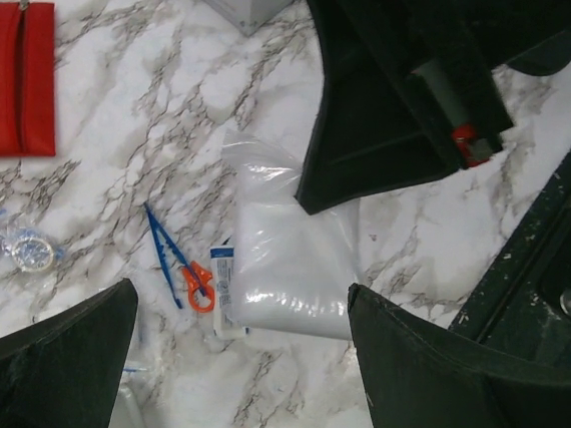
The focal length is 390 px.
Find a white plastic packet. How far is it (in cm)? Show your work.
Position in the image: (296, 258)
Opposite edges: (290, 156), (290, 331)
Apparent size = 331 - 156 = 175 px
Real size: about 9.1 cm
Depth = focal length * real size / apparent size = 390 * 9.1 / 175 = 20.3 cm
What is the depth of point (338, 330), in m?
0.20
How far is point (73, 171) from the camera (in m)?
0.38
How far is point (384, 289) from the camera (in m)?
0.38
